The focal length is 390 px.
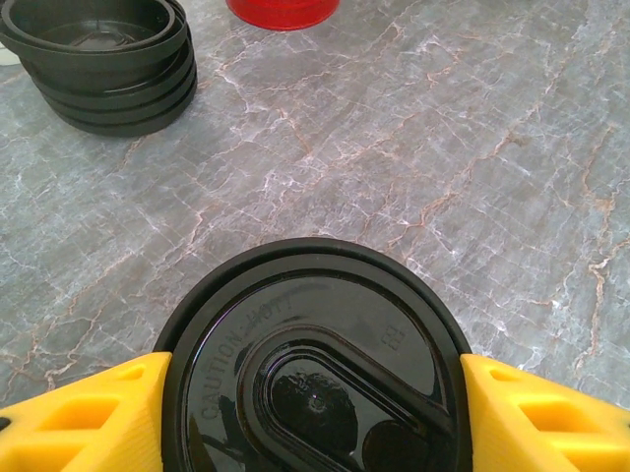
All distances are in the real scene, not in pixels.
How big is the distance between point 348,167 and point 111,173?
0.138 metres

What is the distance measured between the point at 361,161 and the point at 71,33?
0.175 m

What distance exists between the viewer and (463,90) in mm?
258

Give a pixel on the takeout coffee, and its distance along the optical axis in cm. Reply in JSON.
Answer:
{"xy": [315, 364], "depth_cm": 8.9}

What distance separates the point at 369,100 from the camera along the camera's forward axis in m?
0.251

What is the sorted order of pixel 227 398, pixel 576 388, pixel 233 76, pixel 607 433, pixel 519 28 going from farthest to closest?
pixel 519 28 > pixel 233 76 > pixel 576 388 > pixel 227 398 > pixel 607 433

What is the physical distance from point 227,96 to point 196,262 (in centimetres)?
11.3

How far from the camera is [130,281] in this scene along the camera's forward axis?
0.649 feet

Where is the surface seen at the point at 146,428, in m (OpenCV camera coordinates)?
(-0.033, 0.038, 0.077)

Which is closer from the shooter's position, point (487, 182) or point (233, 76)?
point (487, 182)

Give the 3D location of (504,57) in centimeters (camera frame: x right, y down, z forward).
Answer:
(13.8, -12.7, 27.2)

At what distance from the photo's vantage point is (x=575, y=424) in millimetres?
70

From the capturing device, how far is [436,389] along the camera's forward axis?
3.42 inches

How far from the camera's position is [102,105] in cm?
20.1

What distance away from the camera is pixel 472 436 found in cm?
8.3

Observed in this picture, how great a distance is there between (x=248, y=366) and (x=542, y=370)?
166 mm

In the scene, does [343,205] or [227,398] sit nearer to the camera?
[227,398]

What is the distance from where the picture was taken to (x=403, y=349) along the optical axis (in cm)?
9.0
